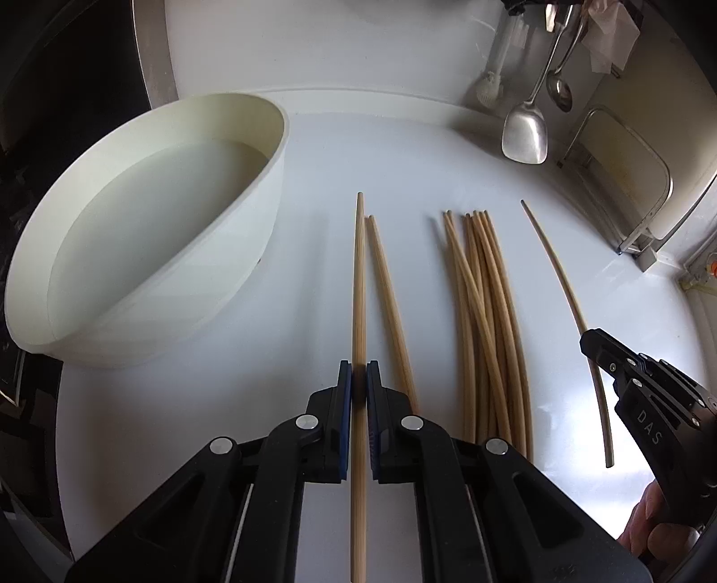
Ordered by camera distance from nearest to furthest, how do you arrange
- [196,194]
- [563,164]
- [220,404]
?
[220,404] < [196,194] < [563,164]

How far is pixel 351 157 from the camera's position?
26.7 cm

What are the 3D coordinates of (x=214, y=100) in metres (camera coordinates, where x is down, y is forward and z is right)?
(-0.191, 0.183, -0.137)

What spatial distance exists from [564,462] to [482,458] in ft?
0.519

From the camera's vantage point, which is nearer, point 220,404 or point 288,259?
point 220,404

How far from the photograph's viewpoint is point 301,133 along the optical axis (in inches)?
11.29

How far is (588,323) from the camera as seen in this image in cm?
19.8

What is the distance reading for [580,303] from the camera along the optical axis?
0.684ft

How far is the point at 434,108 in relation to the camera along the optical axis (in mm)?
321

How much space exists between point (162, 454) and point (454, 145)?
44.2 centimetres

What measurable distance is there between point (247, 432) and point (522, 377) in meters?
0.181

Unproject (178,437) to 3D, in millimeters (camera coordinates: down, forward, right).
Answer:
(81, 122, -107)

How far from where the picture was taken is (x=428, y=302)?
18.8 cm

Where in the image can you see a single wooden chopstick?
(359, 269)

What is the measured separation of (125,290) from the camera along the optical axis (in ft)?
0.428

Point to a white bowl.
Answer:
(250, 251)

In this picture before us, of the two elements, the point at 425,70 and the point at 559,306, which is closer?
the point at 559,306

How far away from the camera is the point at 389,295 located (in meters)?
0.186

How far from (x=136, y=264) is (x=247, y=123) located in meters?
0.150
